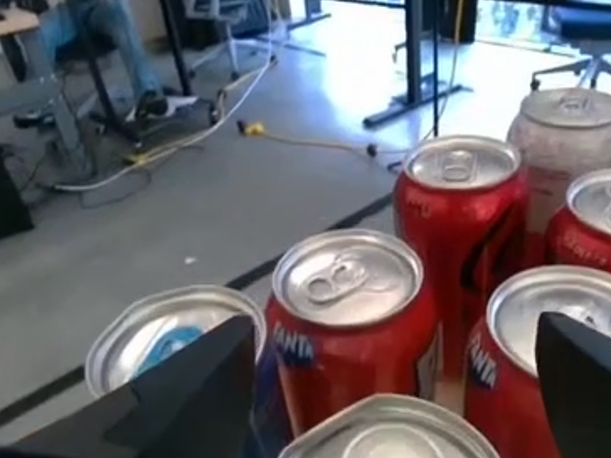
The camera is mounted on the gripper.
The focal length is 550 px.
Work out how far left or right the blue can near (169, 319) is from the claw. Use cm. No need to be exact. 6 cm left
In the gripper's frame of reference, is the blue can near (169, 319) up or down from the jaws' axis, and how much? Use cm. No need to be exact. 3 cm down
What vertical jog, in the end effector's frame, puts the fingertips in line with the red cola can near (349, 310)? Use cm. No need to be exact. 3 cm down
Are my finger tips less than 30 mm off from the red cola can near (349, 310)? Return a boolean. false
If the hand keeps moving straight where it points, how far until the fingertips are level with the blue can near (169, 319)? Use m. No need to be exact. 0.06 m
